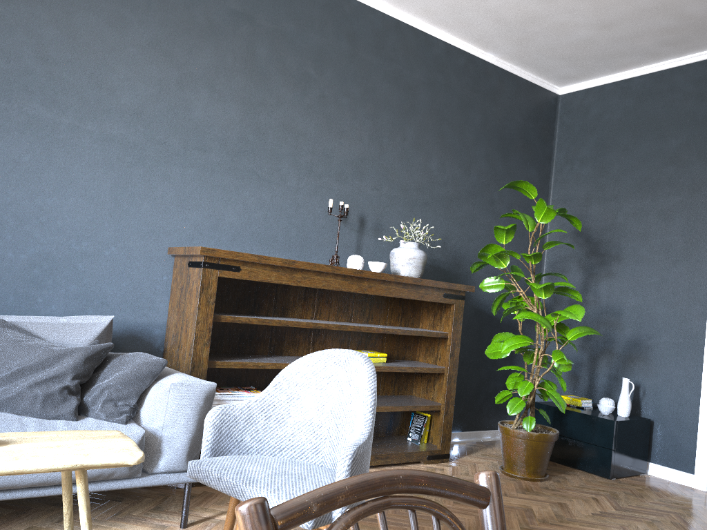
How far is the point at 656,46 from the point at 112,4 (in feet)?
11.7

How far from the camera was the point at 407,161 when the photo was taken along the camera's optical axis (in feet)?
14.1

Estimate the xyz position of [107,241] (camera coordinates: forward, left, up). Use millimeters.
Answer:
(3127, 1257, 168)

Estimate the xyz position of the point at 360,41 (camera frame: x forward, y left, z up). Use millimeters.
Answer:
(4028, -43, 1538)

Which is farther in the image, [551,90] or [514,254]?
[551,90]

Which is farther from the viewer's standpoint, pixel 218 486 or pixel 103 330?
pixel 103 330

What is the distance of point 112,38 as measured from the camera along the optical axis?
10.2 ft

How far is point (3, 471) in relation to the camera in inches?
52.8

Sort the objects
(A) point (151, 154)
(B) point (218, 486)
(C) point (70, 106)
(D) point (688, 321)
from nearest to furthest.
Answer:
(B) point (218, 486) → (C) point (70, 106) → (A) point (151, 154) → (D) point (688, 321)

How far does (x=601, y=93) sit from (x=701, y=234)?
4.82ft

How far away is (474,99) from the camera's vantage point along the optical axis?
4677 mm

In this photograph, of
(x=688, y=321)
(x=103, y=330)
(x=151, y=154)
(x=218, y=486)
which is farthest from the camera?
(x=688, y=321)

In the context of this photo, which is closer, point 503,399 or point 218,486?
point 218,486

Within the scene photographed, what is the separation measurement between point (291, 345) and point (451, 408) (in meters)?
1.15

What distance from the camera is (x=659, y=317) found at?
4385 mm

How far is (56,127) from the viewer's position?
297cm

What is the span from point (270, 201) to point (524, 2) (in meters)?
2.07

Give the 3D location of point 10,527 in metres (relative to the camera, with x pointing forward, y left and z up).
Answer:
(2.31, 1.29, -0.95)

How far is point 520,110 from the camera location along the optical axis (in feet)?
16.4

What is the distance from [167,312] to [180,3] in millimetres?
1677

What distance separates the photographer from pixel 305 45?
12.4ft

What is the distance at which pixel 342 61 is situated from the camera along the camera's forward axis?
3.95 meters

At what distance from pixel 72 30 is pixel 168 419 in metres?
1.97
